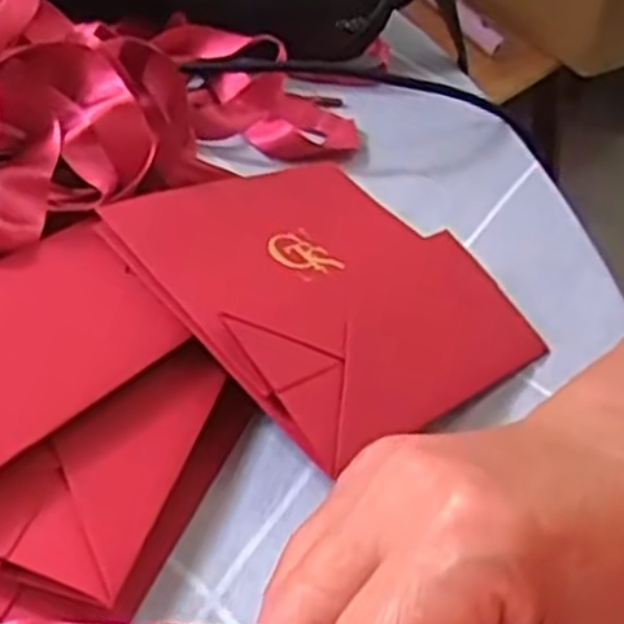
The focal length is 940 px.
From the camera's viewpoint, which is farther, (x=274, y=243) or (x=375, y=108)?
(x=375, y=108)

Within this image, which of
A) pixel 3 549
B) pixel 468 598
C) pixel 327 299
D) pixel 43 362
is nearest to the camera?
pixel 468 598

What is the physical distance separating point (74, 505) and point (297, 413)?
0.077 meters

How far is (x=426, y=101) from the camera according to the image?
531mm

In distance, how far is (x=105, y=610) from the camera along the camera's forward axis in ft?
0.918

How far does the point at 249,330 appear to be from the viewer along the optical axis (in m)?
0.327

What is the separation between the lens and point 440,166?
50.3cm

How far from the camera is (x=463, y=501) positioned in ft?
0.676

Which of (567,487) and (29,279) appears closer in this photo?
(567,487)

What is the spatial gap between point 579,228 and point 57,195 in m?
0.255

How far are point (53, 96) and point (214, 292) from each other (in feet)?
0.390

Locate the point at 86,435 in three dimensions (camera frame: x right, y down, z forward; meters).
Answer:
(-0.074, 0.040, 0.309)

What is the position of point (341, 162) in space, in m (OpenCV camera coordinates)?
(0.016, -0.078, 0.491)

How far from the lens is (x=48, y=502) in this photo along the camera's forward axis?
293 millimetres

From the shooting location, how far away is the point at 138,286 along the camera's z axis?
1.141 ft

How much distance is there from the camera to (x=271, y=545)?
12.57 inches

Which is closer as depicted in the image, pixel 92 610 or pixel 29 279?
pixel 92 610

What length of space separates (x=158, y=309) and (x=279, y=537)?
0.302ft

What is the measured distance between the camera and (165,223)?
369 mm

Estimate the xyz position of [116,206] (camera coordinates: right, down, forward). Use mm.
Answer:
(-75, -41, 362)

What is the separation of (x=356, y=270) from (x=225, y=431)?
0.099m

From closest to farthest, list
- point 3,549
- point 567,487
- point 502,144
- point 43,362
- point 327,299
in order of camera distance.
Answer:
point 567,487
point 3,549
point 43,362
point 327,299
point 502,144

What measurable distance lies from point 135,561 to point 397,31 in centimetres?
40.3
